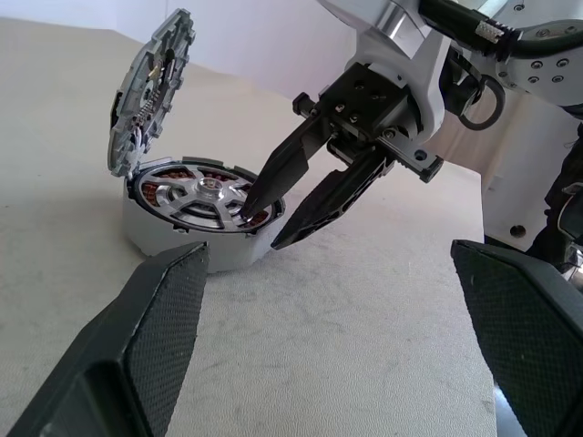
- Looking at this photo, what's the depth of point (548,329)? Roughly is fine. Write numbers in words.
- sixty-three millimetres
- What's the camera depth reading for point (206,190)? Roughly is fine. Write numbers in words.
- two hundred eighteen millimetres
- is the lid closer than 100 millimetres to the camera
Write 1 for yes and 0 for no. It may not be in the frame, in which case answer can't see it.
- 0
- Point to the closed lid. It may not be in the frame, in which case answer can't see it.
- can't see it
